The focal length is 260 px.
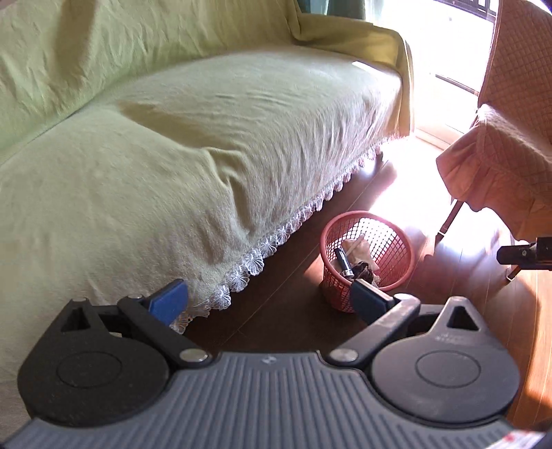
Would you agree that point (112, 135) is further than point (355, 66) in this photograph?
No

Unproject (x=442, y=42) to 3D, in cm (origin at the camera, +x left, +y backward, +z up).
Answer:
(-112.0, -107.6, 119.4)

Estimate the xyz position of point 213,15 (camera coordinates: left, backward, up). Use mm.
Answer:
(198, -642, 712)

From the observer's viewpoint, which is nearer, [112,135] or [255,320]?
[112,135]

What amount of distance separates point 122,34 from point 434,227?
1.197m

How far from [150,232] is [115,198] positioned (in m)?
0.081

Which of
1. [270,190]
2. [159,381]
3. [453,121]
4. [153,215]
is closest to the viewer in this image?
[159,381]

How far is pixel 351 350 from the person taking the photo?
63 mm

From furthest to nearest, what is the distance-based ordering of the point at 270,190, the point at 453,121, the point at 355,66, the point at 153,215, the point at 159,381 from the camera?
the point at 453,121, the point at 355,66, the point at 270,190, the point at 153,215, the point at 159,381

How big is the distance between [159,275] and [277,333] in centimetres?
36.2

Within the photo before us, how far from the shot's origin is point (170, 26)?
57.1 centimetres

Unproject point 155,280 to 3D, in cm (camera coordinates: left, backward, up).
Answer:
(15.5, -31.2, -7.5)

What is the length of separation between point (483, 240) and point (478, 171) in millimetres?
442

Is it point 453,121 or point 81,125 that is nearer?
point 81,125

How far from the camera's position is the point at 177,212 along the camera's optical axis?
317 mm

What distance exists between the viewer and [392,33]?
71.0 centimetres

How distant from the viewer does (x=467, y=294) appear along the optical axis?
62.5cm

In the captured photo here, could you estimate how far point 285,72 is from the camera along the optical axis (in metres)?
0.610

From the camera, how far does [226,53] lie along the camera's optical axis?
0.787 meters

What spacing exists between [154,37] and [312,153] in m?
0.618

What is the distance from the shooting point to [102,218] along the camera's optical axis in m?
0.286

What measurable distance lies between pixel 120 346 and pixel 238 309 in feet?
1.894

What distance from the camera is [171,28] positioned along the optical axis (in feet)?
1.894
